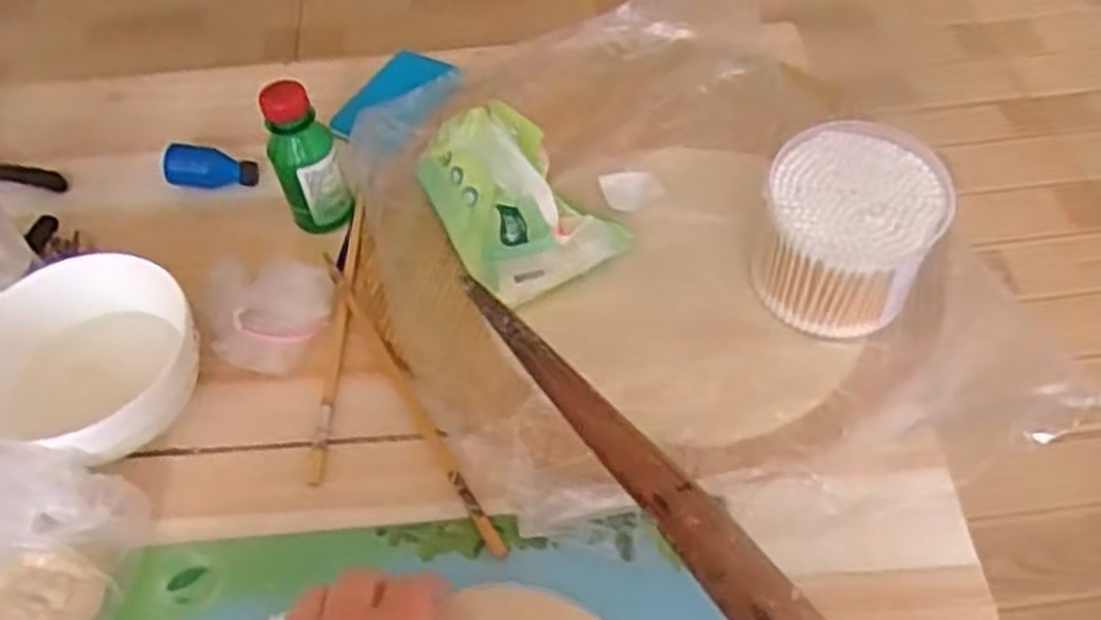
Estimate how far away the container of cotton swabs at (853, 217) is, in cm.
52.1
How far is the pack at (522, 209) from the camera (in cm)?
56.1
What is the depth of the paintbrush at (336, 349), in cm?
56.3
